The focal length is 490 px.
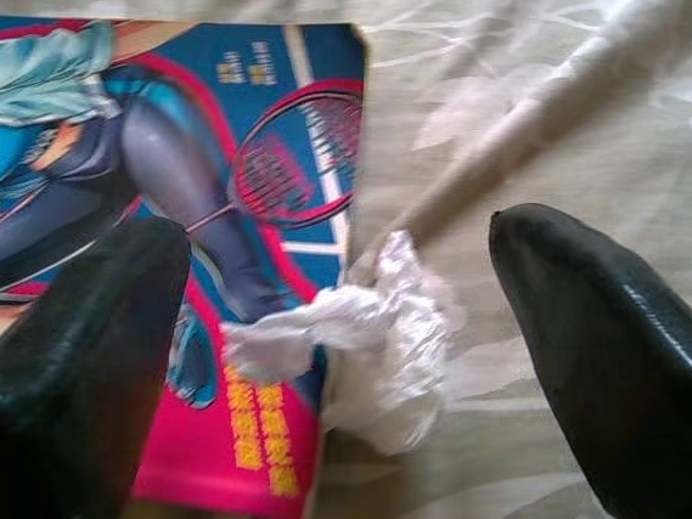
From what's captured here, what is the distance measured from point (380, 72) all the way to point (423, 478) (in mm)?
142

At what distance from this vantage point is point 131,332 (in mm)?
67

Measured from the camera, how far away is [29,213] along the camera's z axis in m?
0.155

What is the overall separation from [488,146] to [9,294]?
6.46 inches

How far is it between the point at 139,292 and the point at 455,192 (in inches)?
4.77

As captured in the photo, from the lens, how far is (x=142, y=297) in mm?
70

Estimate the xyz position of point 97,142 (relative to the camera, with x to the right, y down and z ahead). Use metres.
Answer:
(-0.084, -0.040, 0.162)

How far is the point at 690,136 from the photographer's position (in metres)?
0.178

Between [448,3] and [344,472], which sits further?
[448,3]

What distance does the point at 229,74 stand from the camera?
0.165 metres

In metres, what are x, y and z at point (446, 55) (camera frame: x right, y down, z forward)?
(0.039, -0.080, 0.186)

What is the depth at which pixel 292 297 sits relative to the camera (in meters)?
0.143

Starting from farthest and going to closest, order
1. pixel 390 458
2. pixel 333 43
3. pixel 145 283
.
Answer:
pixel 333 43, pixel 390 458, pixel 145 283

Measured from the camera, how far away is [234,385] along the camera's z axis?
13.5 centimetres

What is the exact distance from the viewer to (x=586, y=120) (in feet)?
0.586

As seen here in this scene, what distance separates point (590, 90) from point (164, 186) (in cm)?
15.9
